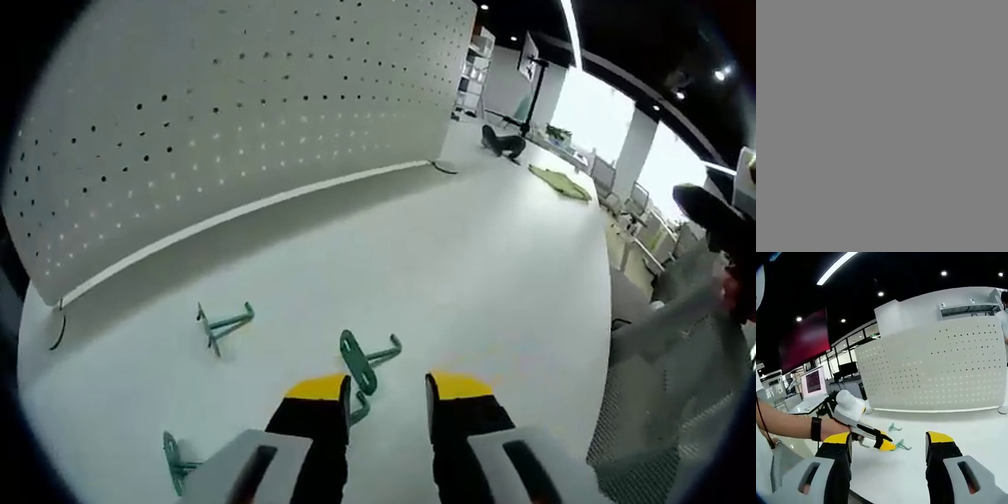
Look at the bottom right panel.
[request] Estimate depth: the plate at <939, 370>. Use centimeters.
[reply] 39 centimeters
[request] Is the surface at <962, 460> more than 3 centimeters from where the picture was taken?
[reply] yes
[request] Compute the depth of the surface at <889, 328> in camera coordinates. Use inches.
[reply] 108 inches
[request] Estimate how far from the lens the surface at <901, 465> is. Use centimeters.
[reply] 23 centimeters
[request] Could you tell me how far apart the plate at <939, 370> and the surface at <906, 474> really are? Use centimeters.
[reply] 37 centimeters
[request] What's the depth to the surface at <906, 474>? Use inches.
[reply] 8 inches
